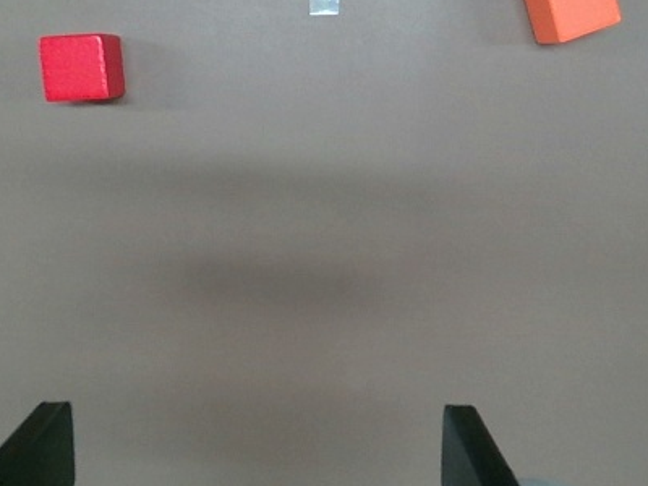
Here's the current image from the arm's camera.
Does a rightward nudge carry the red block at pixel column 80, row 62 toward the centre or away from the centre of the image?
Toward the centre.

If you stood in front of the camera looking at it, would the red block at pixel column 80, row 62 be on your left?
No.

